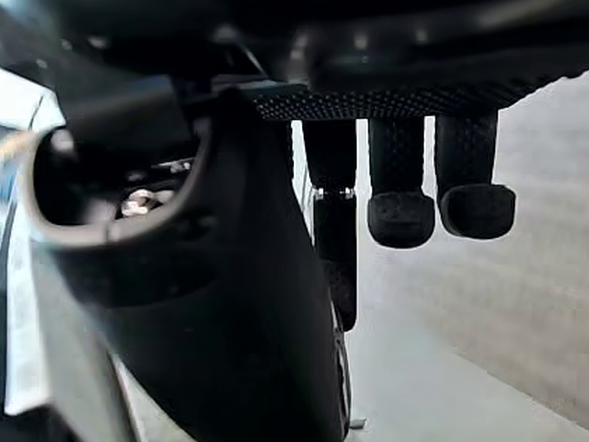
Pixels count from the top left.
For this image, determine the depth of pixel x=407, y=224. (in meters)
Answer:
roughly 0.126 meters
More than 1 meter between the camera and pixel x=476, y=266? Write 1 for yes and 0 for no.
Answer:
0
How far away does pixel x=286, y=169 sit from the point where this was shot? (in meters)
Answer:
roughly 0.069 meters
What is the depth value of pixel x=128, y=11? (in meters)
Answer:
roughly 0.052 meters
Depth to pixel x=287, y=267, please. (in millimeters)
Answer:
roughly 68 millimeters
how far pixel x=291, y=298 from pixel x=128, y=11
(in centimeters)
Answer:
roughly 4.4 centimeters
